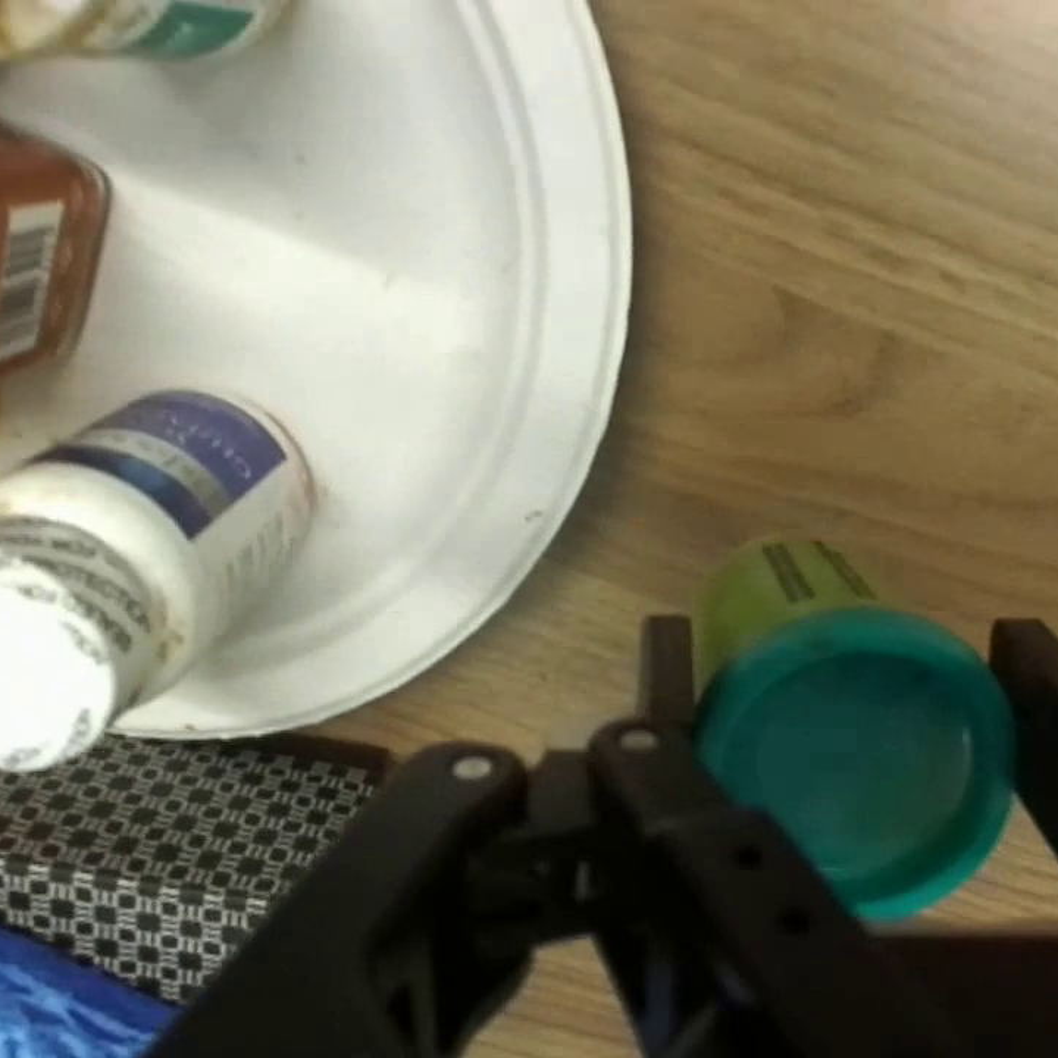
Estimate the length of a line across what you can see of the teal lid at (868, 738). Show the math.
Actual size: about 4.8 cm
Opposite edges: (761, 639), (991, 852)
Apparent size = sqrt((991 - 761)^2 + (852 - 639)^2) = 313 px
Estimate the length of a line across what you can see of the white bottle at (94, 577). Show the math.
Actual size: about 4.3 cm
Opposite edges: (16, 473), (173, 682)
Apparent size = sqrt((173 - 16)^2 + (682 - 473)^2) = 261 px
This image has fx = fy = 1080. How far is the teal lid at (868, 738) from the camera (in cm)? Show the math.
Distance = focal length * actual size / apparent size = 1080 * 4.8 / 313 = 16.6 cm
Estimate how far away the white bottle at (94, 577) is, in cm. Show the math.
Distance = focal length * actual size / apparent size = 1080 * 4.3 / 261 = 17.8 cm
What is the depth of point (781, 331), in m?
0.227
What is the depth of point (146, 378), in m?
0.235
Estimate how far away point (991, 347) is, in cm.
22.7
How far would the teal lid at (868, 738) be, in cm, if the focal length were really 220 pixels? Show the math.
Distance = focal length * actual size / apparent size = 220 * 4.8 / 313 = 3.4 cm
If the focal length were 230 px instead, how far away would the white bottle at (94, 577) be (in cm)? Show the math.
Distance = focal length * actual size / apparent size = 230 * 4.3 / 261 = 3.8 cm
